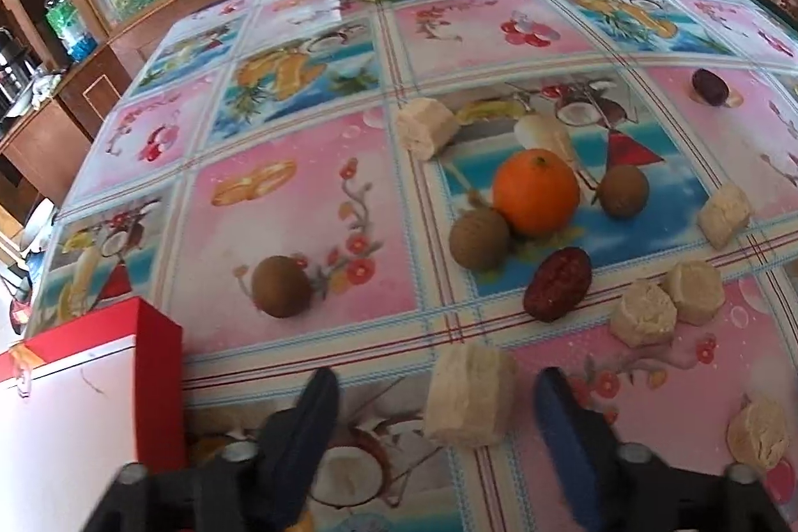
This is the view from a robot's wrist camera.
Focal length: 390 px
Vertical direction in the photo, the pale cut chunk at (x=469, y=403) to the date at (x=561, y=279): up.
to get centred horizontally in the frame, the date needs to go left.
